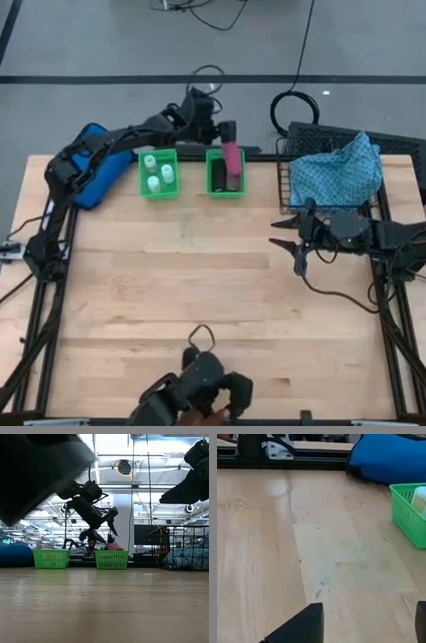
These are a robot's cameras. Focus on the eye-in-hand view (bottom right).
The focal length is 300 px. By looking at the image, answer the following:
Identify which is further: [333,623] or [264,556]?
[264,556]

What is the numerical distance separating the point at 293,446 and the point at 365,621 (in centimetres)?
50.9

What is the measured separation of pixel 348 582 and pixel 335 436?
2004 millimetres

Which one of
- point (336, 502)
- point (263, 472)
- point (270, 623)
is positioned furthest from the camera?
point (263, 472)

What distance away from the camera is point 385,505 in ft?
1.78

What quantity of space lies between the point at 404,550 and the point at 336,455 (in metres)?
0.33

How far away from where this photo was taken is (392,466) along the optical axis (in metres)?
0.57

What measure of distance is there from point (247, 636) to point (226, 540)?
171 millimetres

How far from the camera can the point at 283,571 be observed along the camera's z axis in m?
0.38

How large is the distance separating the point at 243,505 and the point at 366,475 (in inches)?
9.70

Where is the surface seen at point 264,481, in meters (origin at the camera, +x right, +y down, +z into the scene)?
(-0.107, -0.105, 0.584)

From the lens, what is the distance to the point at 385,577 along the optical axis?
1.244ft

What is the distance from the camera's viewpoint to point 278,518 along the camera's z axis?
479mm

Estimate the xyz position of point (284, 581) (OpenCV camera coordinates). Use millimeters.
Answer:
(-43, 52, 360)

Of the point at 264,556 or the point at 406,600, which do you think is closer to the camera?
the point at 406,600

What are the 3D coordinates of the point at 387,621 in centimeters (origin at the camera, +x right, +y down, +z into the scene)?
(7.2, 9.0, 31.9)

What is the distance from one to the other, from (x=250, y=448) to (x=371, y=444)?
0.786ft

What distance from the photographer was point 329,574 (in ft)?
1.24

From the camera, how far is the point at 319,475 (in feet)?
2.07

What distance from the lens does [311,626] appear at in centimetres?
8.1

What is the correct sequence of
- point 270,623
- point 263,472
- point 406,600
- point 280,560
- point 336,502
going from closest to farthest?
point 270,623 → point 406,600 → point 280,560 → point 336,502 → point 263,472

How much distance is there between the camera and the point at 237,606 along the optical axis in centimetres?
32.4

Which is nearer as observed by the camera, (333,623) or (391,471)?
(333,623)
